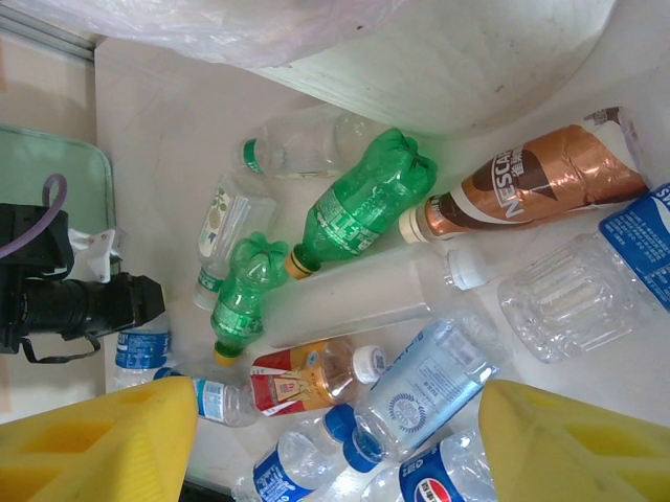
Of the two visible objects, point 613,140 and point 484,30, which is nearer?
point 484,30

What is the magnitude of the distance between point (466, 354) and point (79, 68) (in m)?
0.881

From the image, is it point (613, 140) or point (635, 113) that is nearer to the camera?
point (613, 140)

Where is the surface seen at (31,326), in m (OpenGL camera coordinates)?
(-0.292, -0.074, -0.395)

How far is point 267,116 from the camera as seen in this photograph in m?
0.471

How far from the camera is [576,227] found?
0.287 m

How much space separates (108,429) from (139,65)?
71.5 cm

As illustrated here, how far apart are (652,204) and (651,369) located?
113mm

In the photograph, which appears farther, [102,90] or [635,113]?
[102,90]

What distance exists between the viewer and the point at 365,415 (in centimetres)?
32.1

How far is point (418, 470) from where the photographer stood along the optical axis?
29.9cm

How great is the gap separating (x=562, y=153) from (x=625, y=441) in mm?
209

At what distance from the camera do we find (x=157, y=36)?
0.472 ft

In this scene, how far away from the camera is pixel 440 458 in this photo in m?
0.291

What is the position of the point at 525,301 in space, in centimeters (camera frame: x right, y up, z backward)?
(11.8, -3.1, -25.2)

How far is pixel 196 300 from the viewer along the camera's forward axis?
0.481 meters

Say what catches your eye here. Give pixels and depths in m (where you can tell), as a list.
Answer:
- clear bag (209,26)
- plastic bottles (361,209): 0.329 m

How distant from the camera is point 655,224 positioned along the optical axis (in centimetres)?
21.3
